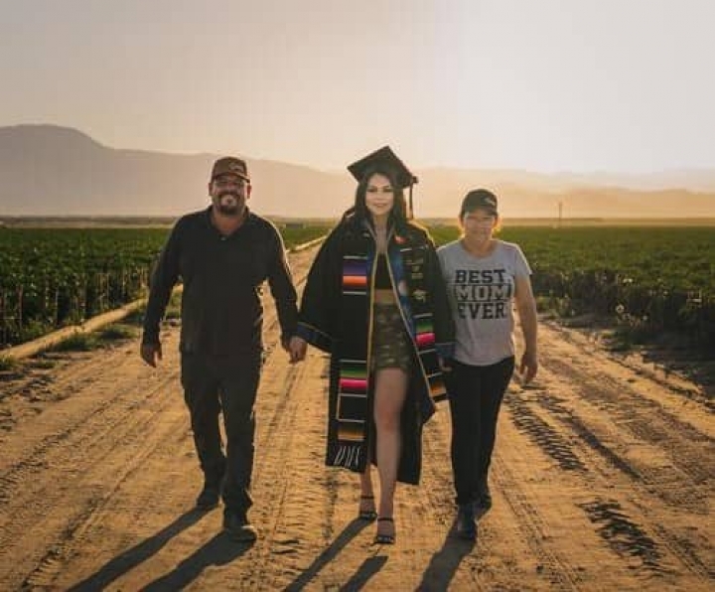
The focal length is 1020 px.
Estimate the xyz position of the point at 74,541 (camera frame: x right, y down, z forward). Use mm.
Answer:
(-1436, 1250, 5180)

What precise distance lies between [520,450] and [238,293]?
2859 mm

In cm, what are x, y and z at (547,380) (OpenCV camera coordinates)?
(201, 90, 1074)

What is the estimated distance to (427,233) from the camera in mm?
5367

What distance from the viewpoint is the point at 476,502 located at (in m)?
5.98

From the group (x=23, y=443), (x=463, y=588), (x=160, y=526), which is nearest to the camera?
(x=463, y=588)

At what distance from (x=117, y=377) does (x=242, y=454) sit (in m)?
5.58

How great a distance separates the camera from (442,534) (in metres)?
5.41

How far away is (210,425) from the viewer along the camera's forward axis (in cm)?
579

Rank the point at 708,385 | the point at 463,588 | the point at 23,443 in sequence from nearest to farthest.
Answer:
the point at 463,588 < the point at 23,443 < the point at 708,385

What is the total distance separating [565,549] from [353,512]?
1280 millimetres

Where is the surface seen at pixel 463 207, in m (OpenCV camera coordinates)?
(0.57, -0.48, 5.51)

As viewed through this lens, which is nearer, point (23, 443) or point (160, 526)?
point (160, 526)

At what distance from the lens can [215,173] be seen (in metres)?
5.50

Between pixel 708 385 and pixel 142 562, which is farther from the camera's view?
pixel 708 385

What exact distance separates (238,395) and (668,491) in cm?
275

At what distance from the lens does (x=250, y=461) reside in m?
5.54

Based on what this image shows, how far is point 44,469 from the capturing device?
264 inches

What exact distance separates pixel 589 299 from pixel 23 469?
14.8 m

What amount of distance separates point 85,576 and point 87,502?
1.31 metres

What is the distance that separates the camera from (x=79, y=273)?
2247 centimetres

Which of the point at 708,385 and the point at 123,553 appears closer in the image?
the point at 123,553

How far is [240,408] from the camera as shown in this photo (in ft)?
18.1
